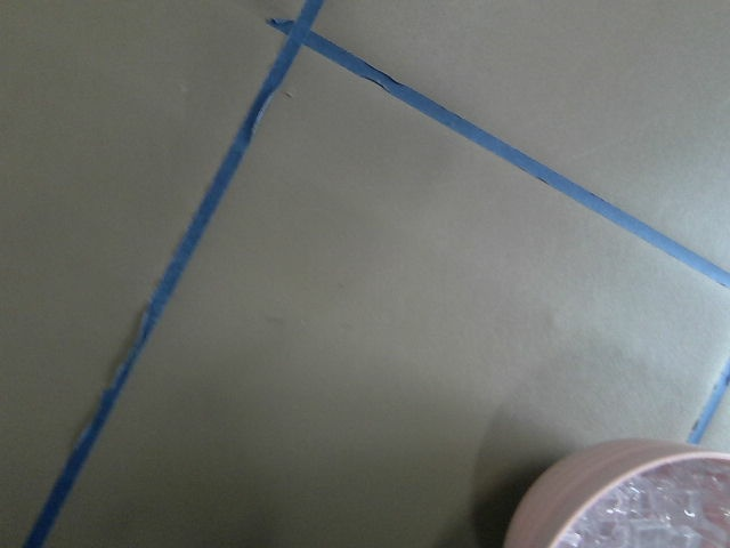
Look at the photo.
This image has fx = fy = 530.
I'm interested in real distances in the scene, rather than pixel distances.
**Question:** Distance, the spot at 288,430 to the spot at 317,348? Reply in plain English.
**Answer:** From the spot at 288,430 to the spot at 317,348 it is 5.9cm.

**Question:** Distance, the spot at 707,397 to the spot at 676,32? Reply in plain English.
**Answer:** From the spot at 707,397 to the spot at 676,32 it is 27.6cm.

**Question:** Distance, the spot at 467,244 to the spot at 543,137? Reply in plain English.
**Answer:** From the spot at 467,244 to the spot at 543,137 it is 9.2cm.

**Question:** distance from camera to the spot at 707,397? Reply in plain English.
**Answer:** The camera is separated from the spot at 707,397 by 41.1cm.

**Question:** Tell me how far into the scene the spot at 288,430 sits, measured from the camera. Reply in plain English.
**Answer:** From the viewpoint of this photo, the spot at 288,430 is 35.6cm away.

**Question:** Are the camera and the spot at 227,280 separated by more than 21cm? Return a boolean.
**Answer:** True

